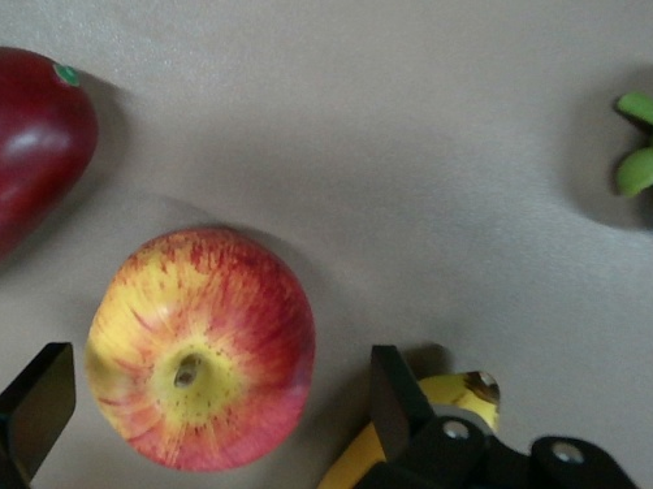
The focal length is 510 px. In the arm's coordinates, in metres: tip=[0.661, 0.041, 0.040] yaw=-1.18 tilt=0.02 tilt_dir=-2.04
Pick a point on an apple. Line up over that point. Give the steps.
Apple: pixel (200, 347)
Spot straight below the gripper: (222, 372)
Gap right in the image ≈ -0.005 m
Gap up in the image ≈ 0.017 m
Image right, in the arm's axes = (cos(yaw), sin(yaw)) = (cos(-1.18), sin(-1.18)) = (0.381, -0.925)
Image up, in the arm's axes = (-sin(yaw), cos(yaw)) = (0.925, 0.381)
Move = gap right × image right + gap up × image up = -0.005 × (0.381, -0.925) + 0.017 × (0.925, 0.381) = (0.014, 0.011) m
New position = tip + move = (0.661, 0.041) + (0.014, 0.011) = (0.675, 0.052) m
Length of the move = √(0.014² + 0.011²) = 0.018 m
Lined up already (within 0.02 m)? 0.018 < 0.02, so yes
